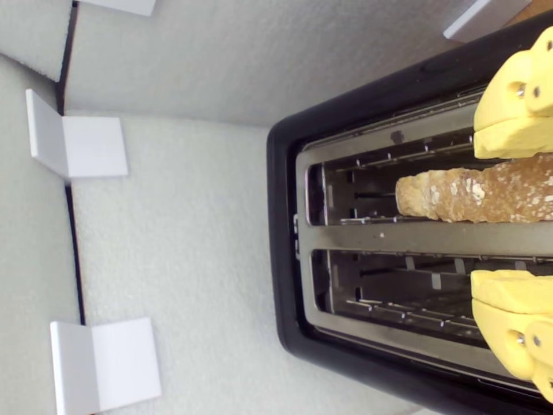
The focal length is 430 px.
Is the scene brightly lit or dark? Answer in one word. Bright
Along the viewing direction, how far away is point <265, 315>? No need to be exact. about 0.48 m
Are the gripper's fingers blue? No, the gripper's fingers are yellow.
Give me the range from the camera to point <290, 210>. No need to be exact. about 0.40 m
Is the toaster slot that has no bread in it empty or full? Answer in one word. Empty
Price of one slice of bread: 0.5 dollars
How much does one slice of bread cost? 0.5 dollars
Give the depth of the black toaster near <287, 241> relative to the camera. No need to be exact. about 0.41 m
